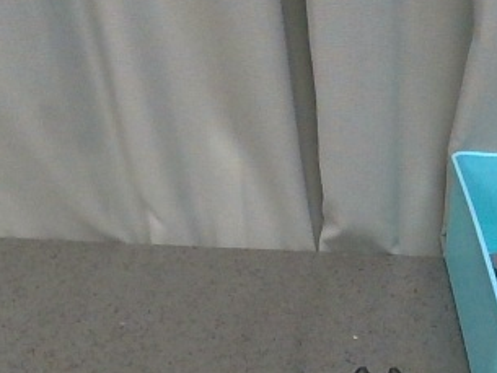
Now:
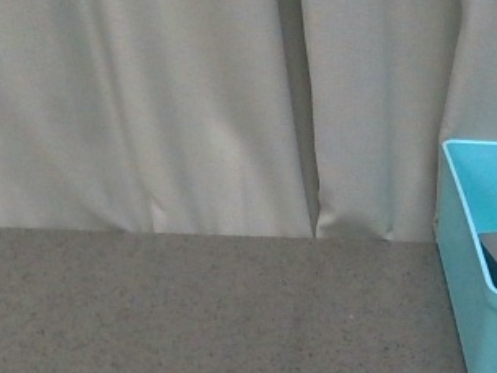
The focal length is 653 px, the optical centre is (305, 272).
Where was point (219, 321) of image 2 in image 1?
[217, 340]
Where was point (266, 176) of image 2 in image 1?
[268, 187]
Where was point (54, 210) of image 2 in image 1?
[48, 220]
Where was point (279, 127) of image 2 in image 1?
[282, 137]
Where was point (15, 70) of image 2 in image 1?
[7, 76]
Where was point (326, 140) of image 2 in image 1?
[331, 152]
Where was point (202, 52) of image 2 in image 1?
[202, 59]
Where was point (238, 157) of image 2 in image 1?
[239, 167]
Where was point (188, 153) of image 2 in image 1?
[186, 163]
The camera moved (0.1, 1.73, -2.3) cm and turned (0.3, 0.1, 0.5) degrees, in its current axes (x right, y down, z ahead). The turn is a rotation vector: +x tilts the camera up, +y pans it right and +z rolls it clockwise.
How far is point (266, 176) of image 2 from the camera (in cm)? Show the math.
Match in image 1: (268, 187)
Lens distortion: small
Without the rotation = (268, 187) rotated by (-0.3, -0.1, -0.5) degrees = (266, 191)
Disparity in y = 191 − 176 = 15 px
Pixels from centre = 191 − 272 = -81 px
Depth = (focal length × move down − pixels from centre × move ahead) / disparity = (653 × 1.73 − (-81) × (-2.3)) / 15 = (1129.69 − 186.3) / 15 = 943.39 / 15 = 62.9 cm
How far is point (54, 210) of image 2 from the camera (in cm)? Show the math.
Match in image 1: (48, 220)
Lens distortion: small
Without the rotation = (48, 220) rotated by (-0.3, -0.1, -0.5) degrees = (46, 226)
Disparity in y = 226 − 210 = 16 px
Pixels from centre = 226 − 272 = -46 px
Depth = (focal length × move down − pixels from centre × move ahead) / disparity = (653 × 1.73 − (-46) × (-2.3)) / 16 = (1129.69 − 105.8) / 16 = 1023.89 / 16 = 64.0 cm
